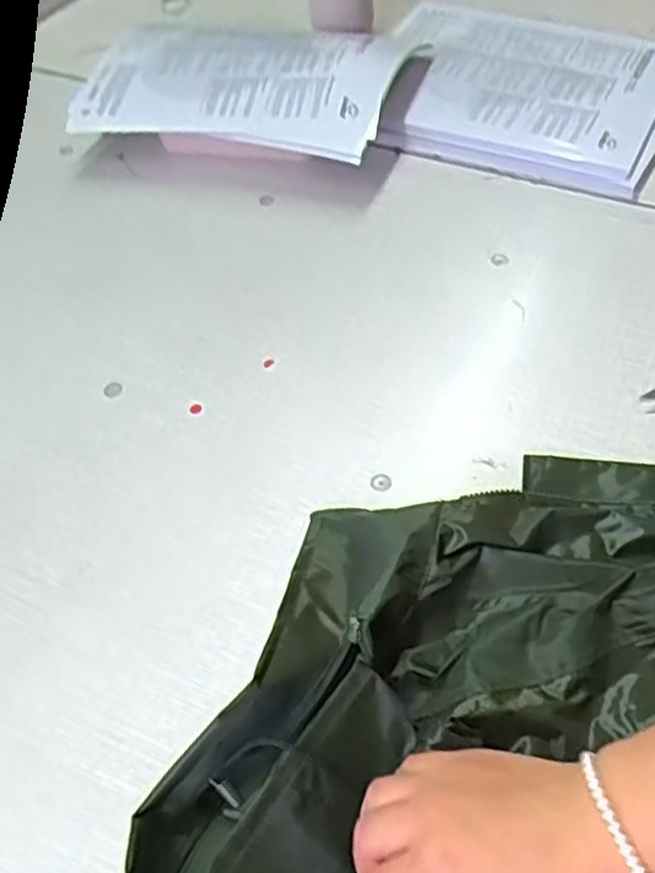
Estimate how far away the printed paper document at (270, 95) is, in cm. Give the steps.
Edge pixels: (66, 127), (429, 45)
True size ≈ 35.9 cm
Size in pixels = √((429 − 66)² + (127 − 45)²) = 372 px
Focal length ≈ 760 px
Depth = focal length × true size / size in pixels = 760 × 35.9 / 372 = 73.3 cm
